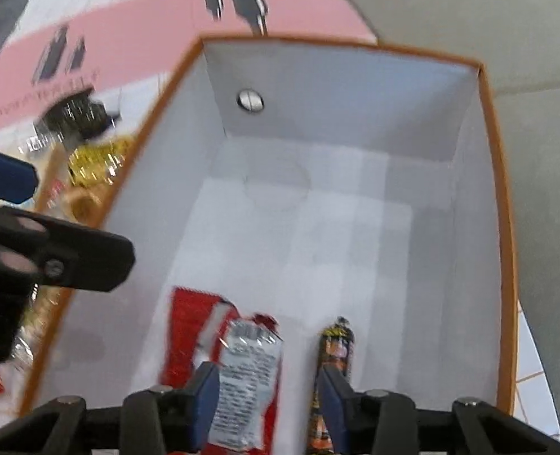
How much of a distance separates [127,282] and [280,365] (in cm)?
10.8

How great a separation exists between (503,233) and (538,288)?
12.5 cm

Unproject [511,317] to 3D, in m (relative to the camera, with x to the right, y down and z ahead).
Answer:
(0.096, 0.035, 0.152)

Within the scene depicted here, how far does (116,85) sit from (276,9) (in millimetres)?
228

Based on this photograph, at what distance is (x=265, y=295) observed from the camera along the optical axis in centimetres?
28.2

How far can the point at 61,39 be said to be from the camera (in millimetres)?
543

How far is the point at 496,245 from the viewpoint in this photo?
7.40 inches

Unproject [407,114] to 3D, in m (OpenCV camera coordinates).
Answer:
(0.092, -0.084, 0.290)

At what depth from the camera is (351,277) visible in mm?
284

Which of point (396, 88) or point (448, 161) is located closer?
point (396, 88)

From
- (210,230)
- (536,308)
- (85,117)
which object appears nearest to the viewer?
(536,308)

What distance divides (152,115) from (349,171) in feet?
0.52

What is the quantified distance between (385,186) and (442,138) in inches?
2.33

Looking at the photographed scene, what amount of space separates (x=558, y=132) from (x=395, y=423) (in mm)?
396

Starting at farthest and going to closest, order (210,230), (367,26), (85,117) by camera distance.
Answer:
(367,26)
(85,117)
(210,230)

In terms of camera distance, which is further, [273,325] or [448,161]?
[448,161]

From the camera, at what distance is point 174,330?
26.2 cm

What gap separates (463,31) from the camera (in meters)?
0.45

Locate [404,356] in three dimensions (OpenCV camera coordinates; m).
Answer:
(0.079, 0.080, 0.248)

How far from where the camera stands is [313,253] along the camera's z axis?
0.974 feet

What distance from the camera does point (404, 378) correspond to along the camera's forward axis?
240 mm

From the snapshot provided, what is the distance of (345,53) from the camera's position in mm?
259

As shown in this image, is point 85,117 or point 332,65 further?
point 85,117
